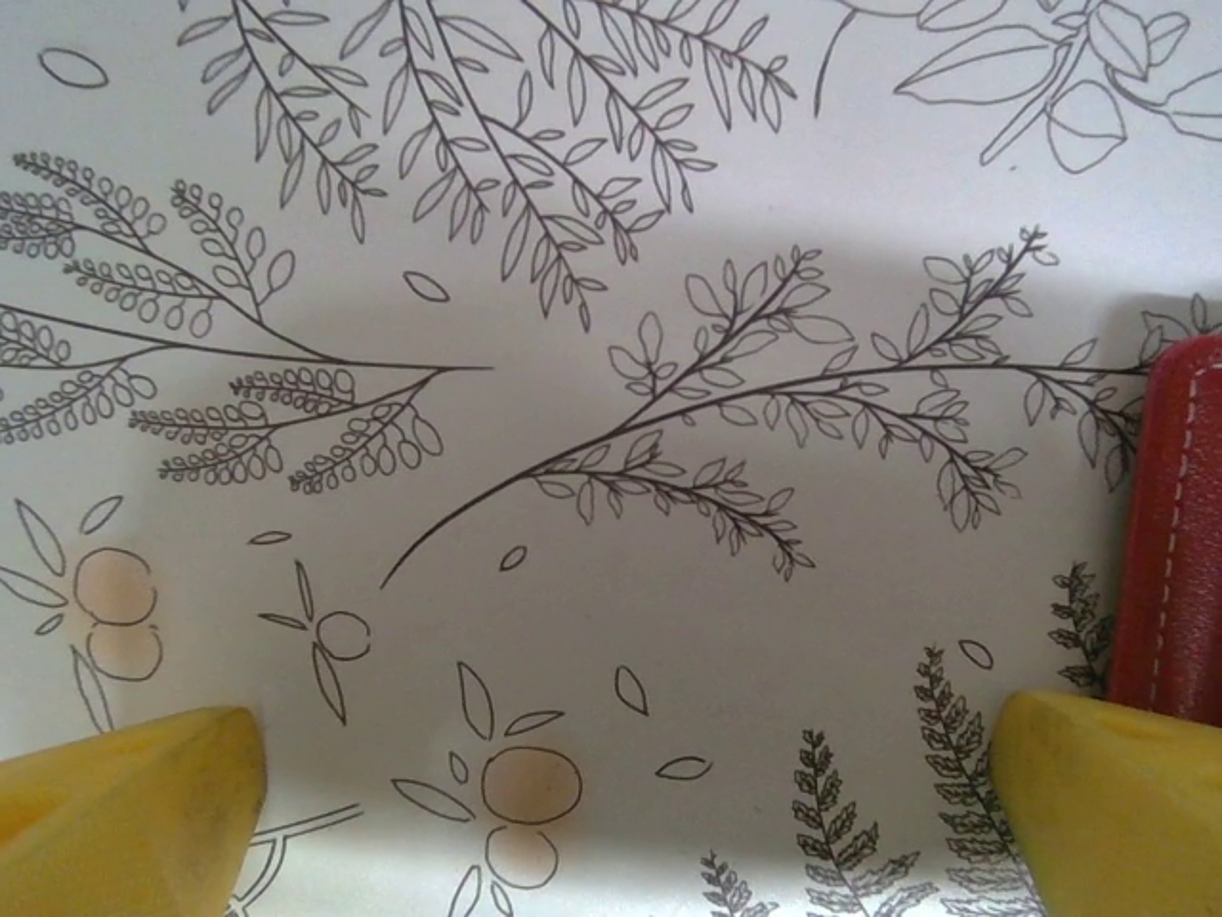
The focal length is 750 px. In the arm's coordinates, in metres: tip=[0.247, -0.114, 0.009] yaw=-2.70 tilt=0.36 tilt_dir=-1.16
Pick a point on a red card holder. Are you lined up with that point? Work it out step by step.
Red card holder: at (1169, 621)
Where the gripper would land: (631, 732)
Gap right in the picture ~ 0.061 m
Gap up in the picture ~ 0.015 m
Picture right, in the arm's axes = (cos(yaw), sin(yaw)) = (cos(-2.70), sin(-2.70)) = (-0.904, -0.427)
Picture up, in the arm's axes = (-sin(yaw), cos(yaw)) = (0.427, -0.904)
Move = gap right * picture right + gap up * picture up = 0.061 * (-0.904, -0.427) + 0.015 * (0.427, -0.904) = (-0.049, -0.040) m
New position = tip + move = (0.247, -0.114) + (-0.049, -0.040) = (0.198, -0.154) m
Length of the move = sqrt((-0.049)**2 + (-0.040)**2) = 0.063 m
Lined up (within 0.02 m)? 0.063 >= 0.02, so no
